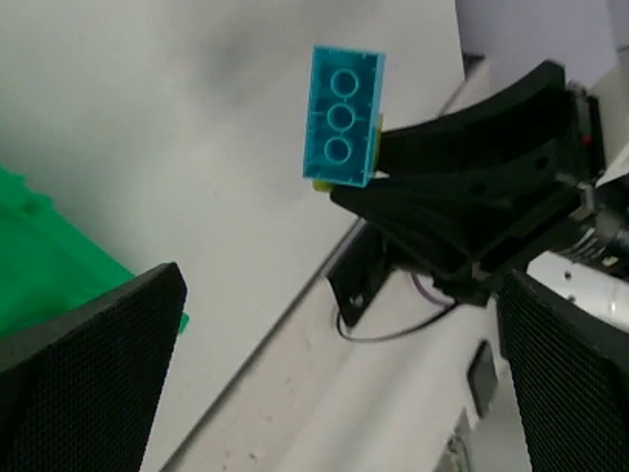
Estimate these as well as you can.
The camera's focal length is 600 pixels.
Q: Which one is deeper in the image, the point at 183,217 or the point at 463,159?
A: point at 183,217
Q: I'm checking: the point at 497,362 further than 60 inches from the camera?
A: no
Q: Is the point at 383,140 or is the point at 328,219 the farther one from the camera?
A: point at 328,219
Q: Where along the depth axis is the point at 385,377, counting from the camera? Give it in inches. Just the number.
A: 27.9
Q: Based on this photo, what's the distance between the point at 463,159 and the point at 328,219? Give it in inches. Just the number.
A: 9.6
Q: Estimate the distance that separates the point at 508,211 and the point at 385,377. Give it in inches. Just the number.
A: 18.5
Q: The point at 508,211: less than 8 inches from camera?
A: no
